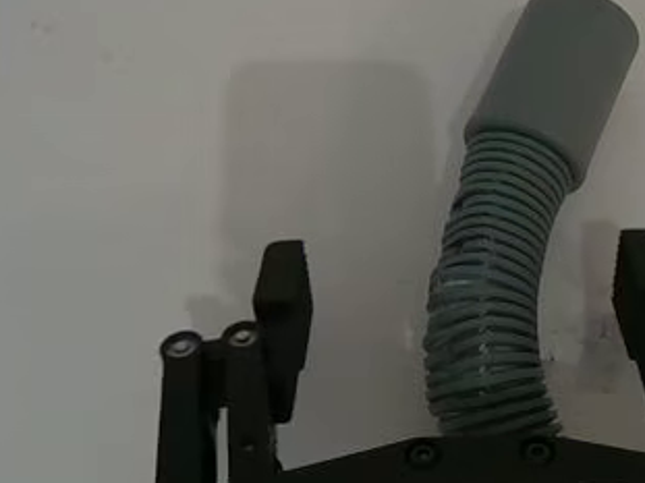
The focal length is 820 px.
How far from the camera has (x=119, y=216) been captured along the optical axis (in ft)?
0.75

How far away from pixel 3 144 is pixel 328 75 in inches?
3.66

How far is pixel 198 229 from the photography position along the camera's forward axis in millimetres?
223

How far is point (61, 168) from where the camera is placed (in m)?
0.24

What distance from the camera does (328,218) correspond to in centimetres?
21.7

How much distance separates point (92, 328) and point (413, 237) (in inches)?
3.34

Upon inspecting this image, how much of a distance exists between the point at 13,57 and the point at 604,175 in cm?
17.2

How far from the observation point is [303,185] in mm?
221

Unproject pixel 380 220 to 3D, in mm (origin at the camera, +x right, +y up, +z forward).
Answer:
(16, 6, 213)

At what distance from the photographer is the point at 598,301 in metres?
0.20

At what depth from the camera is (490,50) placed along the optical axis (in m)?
0.23

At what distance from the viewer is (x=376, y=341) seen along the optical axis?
20.2 centimetres

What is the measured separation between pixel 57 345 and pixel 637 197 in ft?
0.50

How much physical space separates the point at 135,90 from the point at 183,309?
0.223 feet

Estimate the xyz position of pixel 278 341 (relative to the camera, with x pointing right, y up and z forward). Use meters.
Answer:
(-0.008, -0.019, 0.161)

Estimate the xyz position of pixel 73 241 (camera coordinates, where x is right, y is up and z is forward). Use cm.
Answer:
(-6.5, 0.0, 22.8)

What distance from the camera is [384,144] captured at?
0.725ft

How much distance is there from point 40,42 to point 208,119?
0.06 meters
